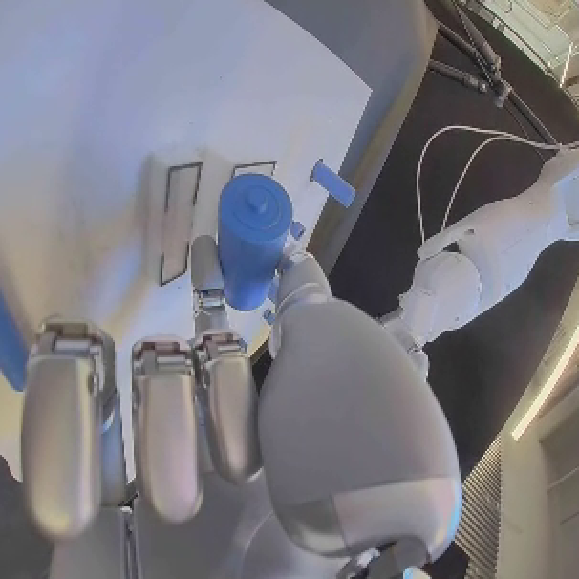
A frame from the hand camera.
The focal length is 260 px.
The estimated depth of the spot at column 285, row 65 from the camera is 13.7 cm.
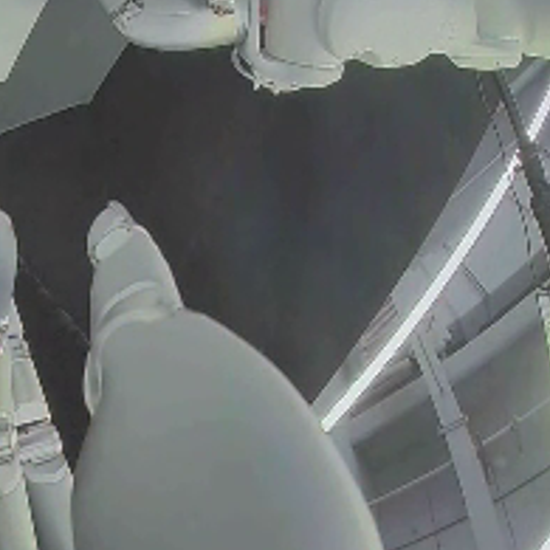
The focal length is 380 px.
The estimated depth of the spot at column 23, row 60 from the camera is 34.9 cm.
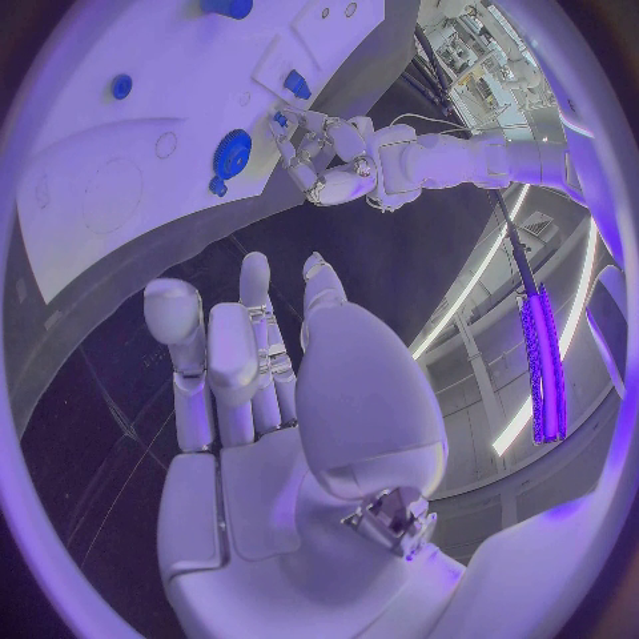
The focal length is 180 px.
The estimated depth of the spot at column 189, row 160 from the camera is 14.6 cm.
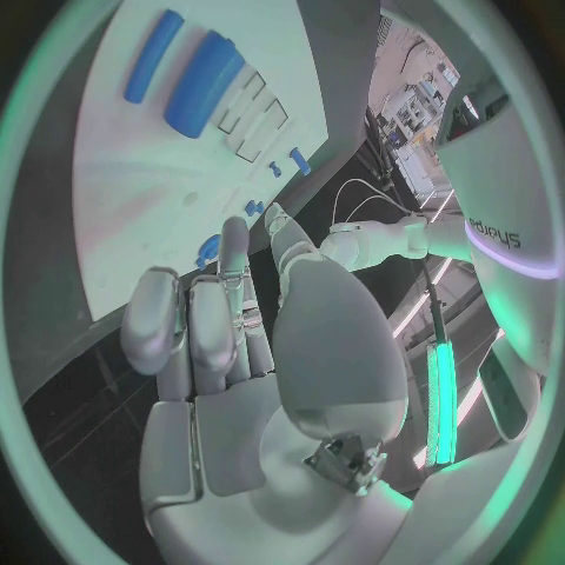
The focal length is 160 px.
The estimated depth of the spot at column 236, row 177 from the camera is 21.4 cm.
